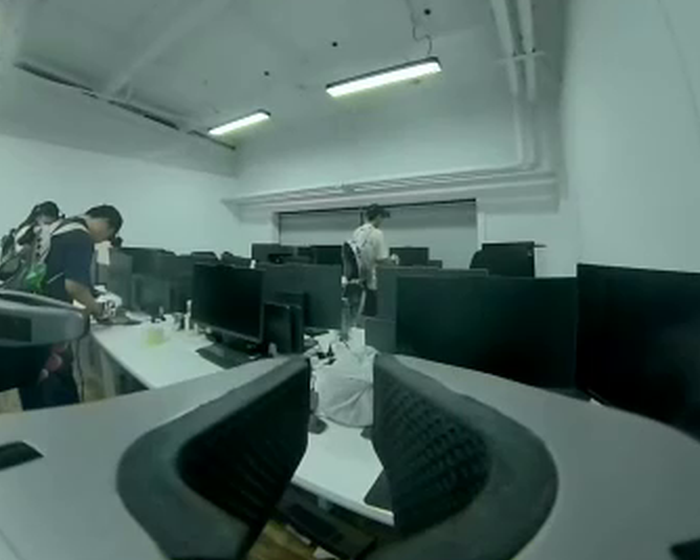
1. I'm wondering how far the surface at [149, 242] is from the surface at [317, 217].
2.64m
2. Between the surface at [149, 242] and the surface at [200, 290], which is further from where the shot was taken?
the surface at [149, 242]
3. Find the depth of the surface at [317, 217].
5.11m
